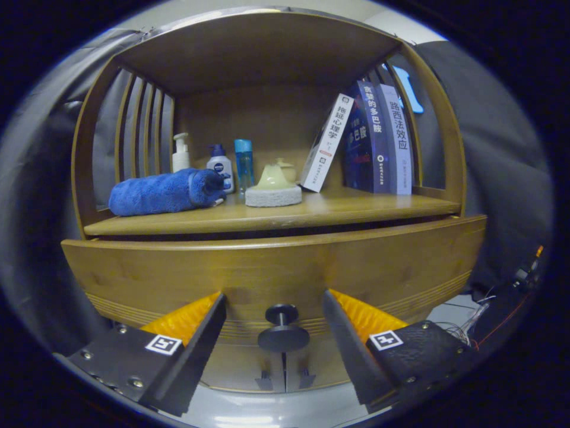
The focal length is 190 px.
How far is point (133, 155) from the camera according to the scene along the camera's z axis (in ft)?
0.895

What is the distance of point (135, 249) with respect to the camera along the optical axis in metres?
0.130

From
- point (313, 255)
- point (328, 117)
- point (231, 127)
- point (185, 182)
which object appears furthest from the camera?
point (231, 127)

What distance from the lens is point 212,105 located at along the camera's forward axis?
44.2 centimetres

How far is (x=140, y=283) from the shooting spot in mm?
135

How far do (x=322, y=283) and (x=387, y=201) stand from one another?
0.154 m

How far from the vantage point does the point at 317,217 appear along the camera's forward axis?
0.574ft

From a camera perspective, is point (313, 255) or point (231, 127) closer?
point (313, 255)

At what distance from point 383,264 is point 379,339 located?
0.301 ft

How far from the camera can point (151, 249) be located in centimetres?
13.1

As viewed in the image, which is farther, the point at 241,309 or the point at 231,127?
the point at 231,127

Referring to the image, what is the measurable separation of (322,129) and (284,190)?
277 millimetres

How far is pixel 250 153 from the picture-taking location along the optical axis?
0.411 metres

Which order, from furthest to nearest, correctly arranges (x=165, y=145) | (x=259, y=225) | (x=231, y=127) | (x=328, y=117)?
(x=231, y=127)
(x=165, y=145)
(x=328, y=117)
(x=259, y=225)

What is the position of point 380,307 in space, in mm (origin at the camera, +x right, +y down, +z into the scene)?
(95, 101, 151)

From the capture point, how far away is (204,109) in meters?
0.442

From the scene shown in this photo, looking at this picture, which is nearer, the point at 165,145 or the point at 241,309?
the point at 241,309

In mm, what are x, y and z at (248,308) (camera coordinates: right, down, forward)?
(-30, 90, 142)

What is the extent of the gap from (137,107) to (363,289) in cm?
50.3

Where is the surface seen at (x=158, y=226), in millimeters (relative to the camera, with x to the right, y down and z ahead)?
(-127, 13, 166)

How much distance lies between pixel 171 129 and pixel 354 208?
51.8cm

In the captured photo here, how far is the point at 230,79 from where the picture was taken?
378mm

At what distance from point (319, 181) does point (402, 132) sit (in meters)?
0.195
